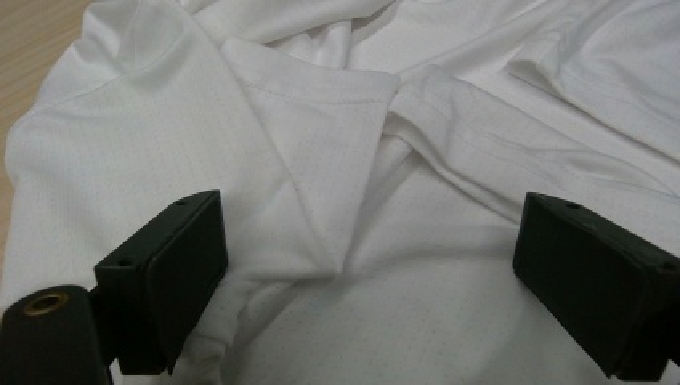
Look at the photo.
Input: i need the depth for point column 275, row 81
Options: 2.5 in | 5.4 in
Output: 5.4 in
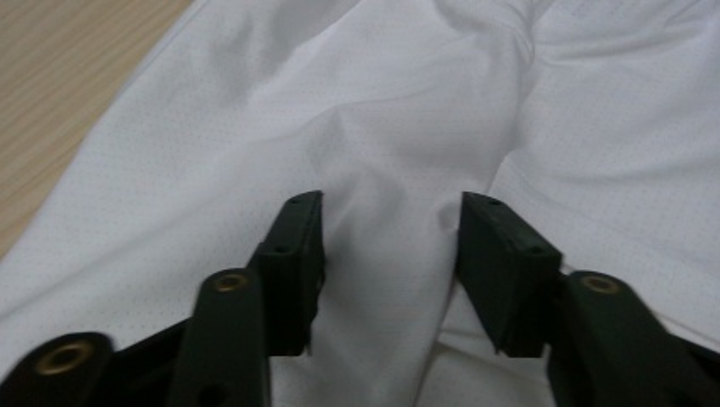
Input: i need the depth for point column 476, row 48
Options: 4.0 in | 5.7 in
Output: 5.7 in
